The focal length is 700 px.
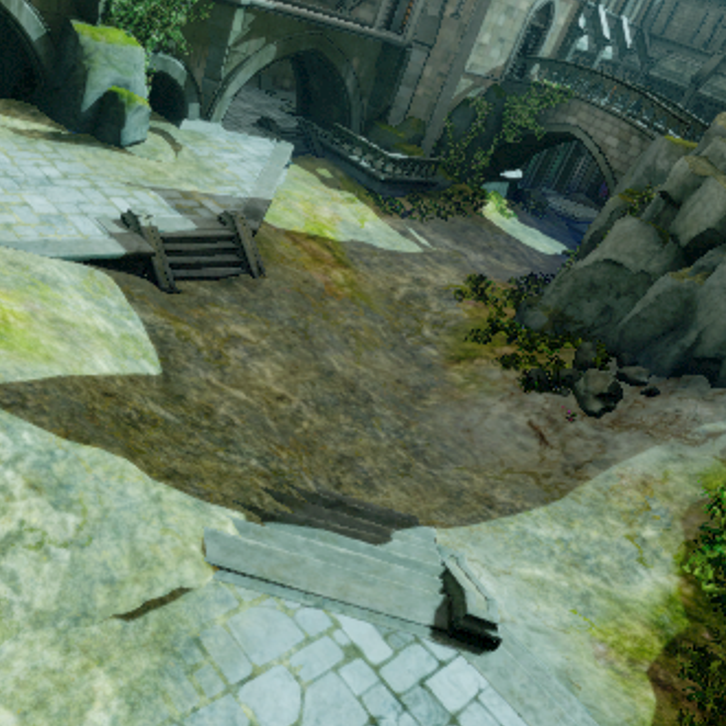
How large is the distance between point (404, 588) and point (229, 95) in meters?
22.4

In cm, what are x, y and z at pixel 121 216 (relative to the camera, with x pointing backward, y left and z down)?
(-1742, 619, -377)

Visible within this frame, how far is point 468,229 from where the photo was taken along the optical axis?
31662 millimetres

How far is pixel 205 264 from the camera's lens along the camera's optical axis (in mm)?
18298

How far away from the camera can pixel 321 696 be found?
8437mm

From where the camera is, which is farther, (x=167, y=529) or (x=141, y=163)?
(x=141, y=163)

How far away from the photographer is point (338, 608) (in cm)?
961

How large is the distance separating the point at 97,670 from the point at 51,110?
19.6 metres

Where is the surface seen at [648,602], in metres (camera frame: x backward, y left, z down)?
(-12.78, -4.95, 4.17)

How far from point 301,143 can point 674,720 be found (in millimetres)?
26865

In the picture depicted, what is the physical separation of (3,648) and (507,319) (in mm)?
17153

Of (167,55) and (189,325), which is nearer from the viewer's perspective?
(189,325)

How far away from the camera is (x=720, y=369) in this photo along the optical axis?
17.4 m

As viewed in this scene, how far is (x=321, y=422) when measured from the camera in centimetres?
1499

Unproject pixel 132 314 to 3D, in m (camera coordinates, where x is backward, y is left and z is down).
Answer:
(-14.81, 5.00, -1.06)

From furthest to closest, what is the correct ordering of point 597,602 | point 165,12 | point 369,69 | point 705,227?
point 369,69
point 165,12
point 705,227
point 597,602

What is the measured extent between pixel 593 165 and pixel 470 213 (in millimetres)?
20085

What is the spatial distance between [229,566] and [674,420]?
38.3ft

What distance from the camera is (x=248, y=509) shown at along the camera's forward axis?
10920mm

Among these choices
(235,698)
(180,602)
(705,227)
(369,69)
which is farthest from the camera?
(369,69)

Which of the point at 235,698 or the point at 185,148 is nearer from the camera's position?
the point at 235,698

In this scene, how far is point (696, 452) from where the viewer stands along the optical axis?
1587cm

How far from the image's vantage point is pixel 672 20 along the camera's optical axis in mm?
48960
